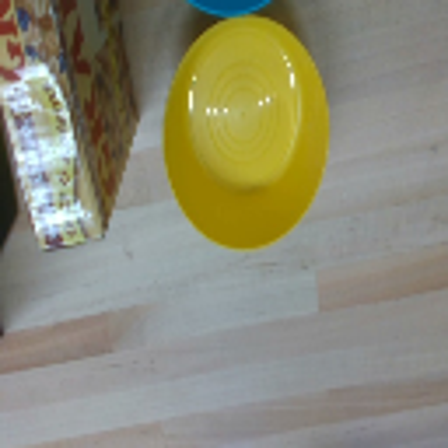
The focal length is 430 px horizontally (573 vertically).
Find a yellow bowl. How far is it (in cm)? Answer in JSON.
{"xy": [246, 120], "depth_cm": 32.9}
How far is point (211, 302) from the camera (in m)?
0.395
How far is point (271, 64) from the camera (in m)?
0.315
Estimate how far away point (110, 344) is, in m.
0.412
